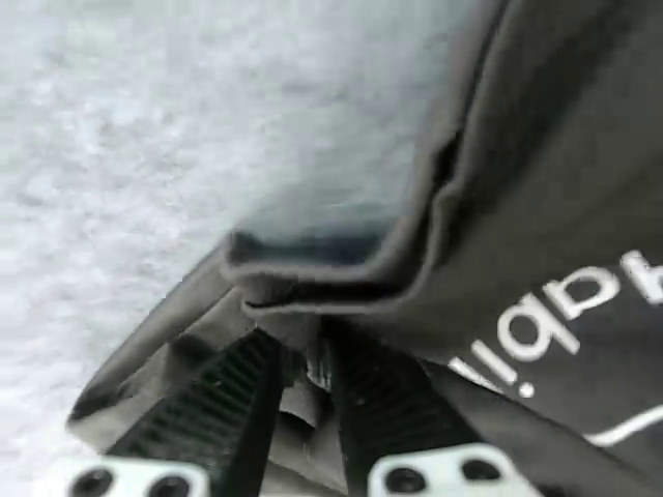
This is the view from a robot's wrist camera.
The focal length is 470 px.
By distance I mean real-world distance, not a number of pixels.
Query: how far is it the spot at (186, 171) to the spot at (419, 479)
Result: Roughly 6.9 cm in a straight line.
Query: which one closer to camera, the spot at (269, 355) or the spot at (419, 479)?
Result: The spot at (419, 479), it seems.
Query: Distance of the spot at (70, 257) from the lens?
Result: Approximately 11.3 cm.
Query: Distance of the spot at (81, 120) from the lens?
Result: I'd estimate 8.8 cm.
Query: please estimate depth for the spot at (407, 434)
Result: 8.4 cm or so.
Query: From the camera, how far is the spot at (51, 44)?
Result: Around 7.8 cm.
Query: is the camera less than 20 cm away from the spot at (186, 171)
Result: yes
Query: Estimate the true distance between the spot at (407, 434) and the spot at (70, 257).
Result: I get 8.6 cm.
